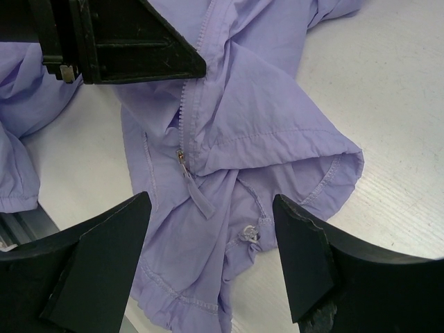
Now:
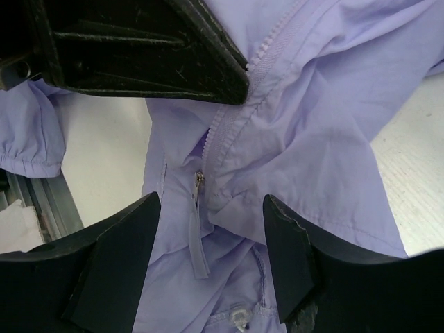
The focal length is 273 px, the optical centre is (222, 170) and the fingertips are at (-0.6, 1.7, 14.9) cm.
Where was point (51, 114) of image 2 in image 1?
[23, 153]
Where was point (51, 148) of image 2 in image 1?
[27, 183]
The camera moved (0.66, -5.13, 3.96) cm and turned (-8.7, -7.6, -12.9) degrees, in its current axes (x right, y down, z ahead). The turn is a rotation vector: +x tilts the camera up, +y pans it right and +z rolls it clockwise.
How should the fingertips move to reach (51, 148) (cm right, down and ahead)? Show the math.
In image 1: (27, 183)
Lens distortion: small
Without the rotation = (27, 183) rotated by (8.7, 7.6, 12.9) degrees = (81, 105)
Disparity in y = 105 - 148 = -43 px
Pixels from centre = 105 - 170 = -65 px
Depth = (focal length × move down - pixels from centre × move ahead) / disparity = (273 × (-5.13) - (-65) × 3.96) / (-43) = (-1400.49 - (-257.4)) / (-43) = -1143.09 / (-43) = 26.6 cm
Right of the camera ≈ -16.9 cm
Down from the camera ≈ -2.2 cm
Offset = (right, down, depth) - fingertips = (-16.9, -2.2, 26.6) - (-0.6, 1.7, 14.9) = (-16.3, -3.9, 11.7) cm
Between the fingers? no
